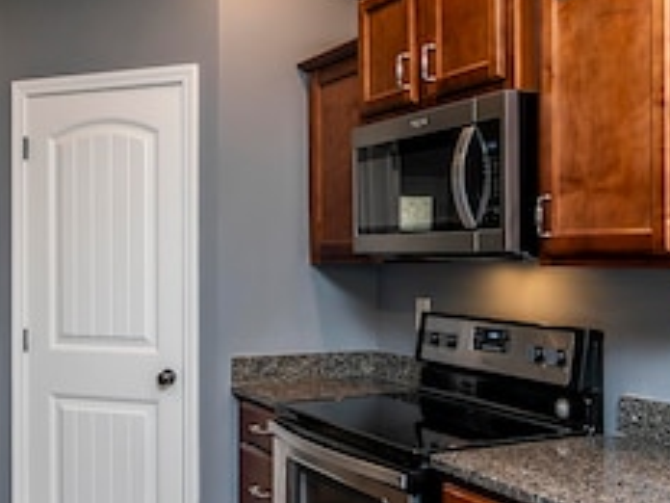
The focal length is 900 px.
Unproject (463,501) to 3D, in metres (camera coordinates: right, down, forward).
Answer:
(0.29, 0.57, 2.06)

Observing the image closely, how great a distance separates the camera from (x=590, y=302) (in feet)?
8.78

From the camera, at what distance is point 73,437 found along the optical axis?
11.6 feet

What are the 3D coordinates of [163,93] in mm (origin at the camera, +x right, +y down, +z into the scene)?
(-674, -606, 3443)

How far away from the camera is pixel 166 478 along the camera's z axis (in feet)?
11.2

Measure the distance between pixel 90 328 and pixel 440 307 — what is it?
1.38 meters

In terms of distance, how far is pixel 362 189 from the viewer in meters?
3.05

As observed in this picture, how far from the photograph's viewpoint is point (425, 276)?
3407mm

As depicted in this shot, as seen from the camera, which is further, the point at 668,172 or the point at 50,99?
the point at 50,99

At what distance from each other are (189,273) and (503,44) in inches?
61.0

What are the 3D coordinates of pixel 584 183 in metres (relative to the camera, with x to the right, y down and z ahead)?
(0.59, -0.16, 2.21)

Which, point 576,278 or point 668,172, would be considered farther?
point 576,278

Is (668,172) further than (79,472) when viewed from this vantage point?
No

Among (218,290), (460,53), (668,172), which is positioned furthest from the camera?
(218,290)

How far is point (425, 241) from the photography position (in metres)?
2.68

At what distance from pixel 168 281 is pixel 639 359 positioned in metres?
1.73

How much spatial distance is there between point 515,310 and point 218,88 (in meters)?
1.38

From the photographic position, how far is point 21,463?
3556 mm

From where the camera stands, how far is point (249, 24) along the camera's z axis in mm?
3474

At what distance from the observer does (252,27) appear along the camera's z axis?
137 inches

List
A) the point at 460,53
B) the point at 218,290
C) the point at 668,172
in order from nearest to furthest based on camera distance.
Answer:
1. the point at 668,172
2. the point at 460,53
3. the point at 218,290

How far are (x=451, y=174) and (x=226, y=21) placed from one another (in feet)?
4.44

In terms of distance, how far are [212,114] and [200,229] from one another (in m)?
0.44
